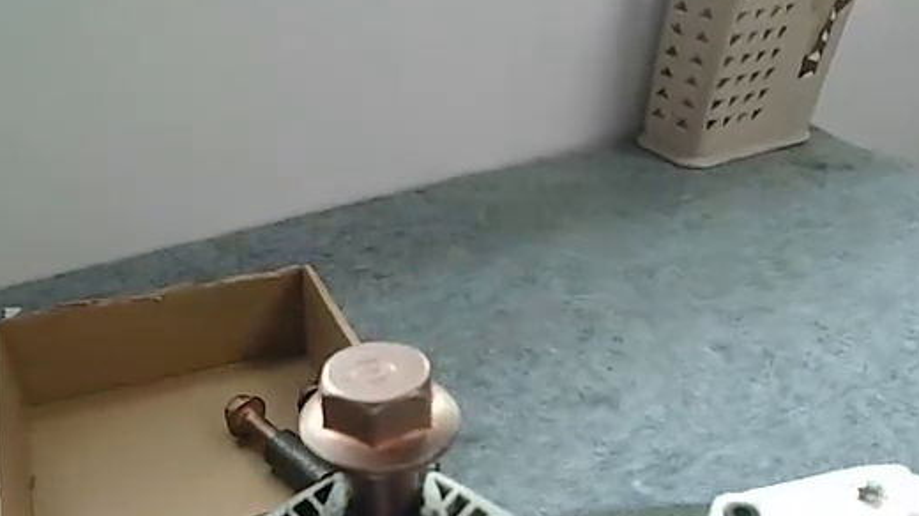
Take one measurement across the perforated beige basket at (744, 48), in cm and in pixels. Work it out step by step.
Real span ≈ 12.8 cm
Edges: (660, 34), (827, 68)
Apparent span = sqrt((827 - 660)^2 + (68 - 34)^2) = 170 px
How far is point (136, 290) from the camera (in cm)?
46.9
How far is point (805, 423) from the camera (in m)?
0.391
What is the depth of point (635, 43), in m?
0.602
